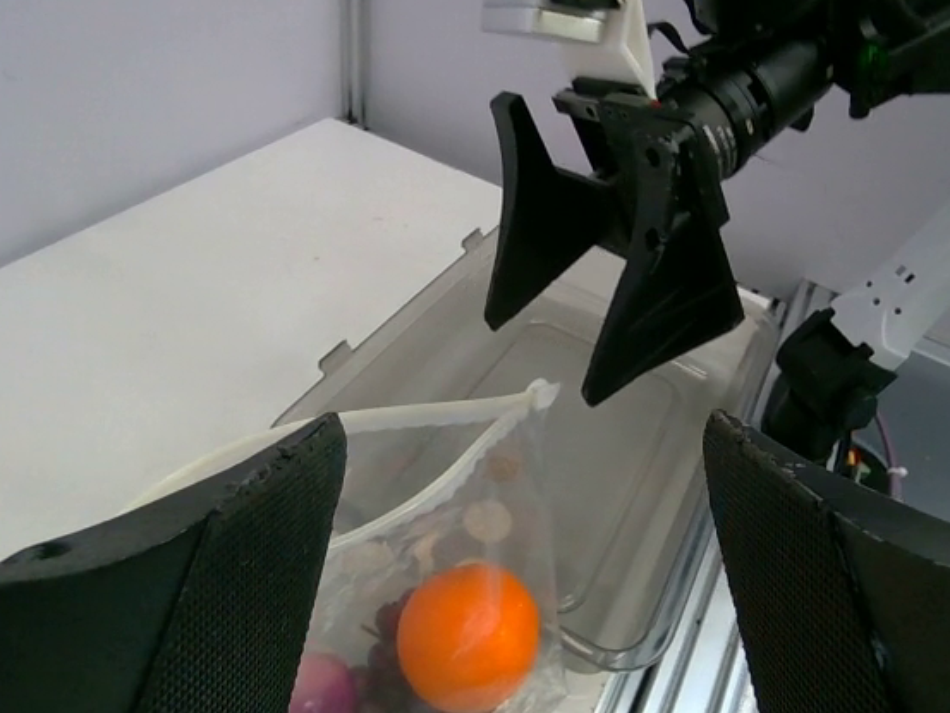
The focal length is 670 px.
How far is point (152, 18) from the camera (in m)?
0.683
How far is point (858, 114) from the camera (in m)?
0.340
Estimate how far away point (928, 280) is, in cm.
51.2
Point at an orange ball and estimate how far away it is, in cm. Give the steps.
Pixel: (468, 629)
Opposite edges: (397, 639), (538, 639)
Size in the image = 538 - 397 = 141 px
Actual size: about 7.5 cm
Depth = focal length * actual size / size in the image = 670 * 7.5 / 141 = 35.6 cm
